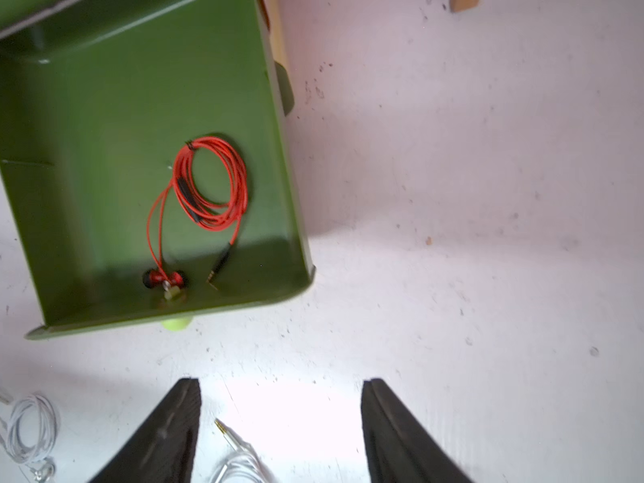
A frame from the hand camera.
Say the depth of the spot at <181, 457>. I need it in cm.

7.5 centimeters.

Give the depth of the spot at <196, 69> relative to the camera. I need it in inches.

7.2 inches.

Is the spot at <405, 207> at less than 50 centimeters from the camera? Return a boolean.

True

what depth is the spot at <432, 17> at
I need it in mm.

257 millimeters.

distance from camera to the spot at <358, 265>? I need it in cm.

24.3 centimeters.

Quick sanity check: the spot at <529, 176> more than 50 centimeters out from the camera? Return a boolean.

False

